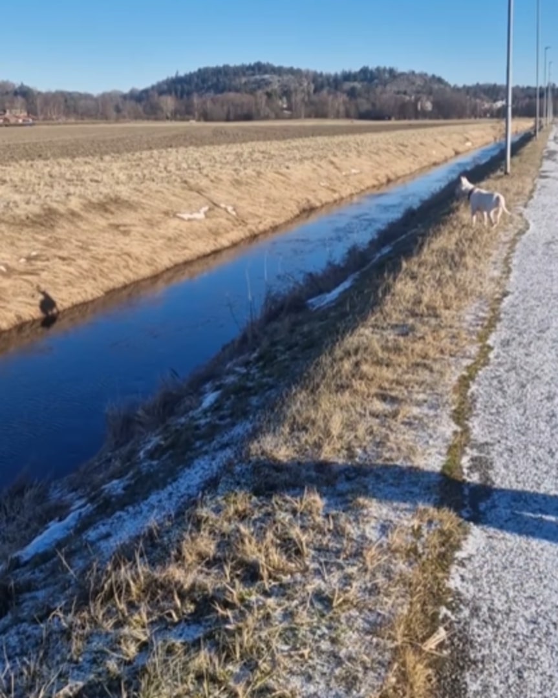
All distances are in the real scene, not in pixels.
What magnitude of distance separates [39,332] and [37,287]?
2215mm

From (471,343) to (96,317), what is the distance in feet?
35.7

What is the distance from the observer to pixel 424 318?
9.70 m

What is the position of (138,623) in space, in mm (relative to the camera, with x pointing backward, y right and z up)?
(-4039, -814, -1584)

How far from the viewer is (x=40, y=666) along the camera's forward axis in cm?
385

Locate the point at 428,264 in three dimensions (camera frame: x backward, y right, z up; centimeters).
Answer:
(-1269, 271, 153)

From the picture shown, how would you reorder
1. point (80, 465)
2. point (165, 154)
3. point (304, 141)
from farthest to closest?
point (304, 141), point (165, 154), point (80, 465)

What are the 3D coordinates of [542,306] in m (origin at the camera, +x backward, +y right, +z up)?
(-10.32, 3.88, 0.63)

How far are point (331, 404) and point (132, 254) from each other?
15.9 metres

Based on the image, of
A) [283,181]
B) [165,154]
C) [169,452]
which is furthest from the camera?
[165,154]

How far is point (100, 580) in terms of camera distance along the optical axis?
14.8ft

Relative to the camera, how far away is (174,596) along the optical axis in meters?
4.21

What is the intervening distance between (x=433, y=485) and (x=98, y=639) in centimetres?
270

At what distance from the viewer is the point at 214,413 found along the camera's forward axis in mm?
8461

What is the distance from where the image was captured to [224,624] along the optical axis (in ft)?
12.9

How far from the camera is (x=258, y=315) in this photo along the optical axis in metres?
14.6

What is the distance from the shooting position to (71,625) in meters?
4.12

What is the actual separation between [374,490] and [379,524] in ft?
1.53

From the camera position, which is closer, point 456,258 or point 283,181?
point 456,258

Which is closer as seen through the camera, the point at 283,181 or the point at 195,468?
the point at 195,468

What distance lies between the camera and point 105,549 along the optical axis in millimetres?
5352

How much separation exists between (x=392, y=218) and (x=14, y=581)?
78.6ft

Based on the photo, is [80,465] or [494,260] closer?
[80,465]
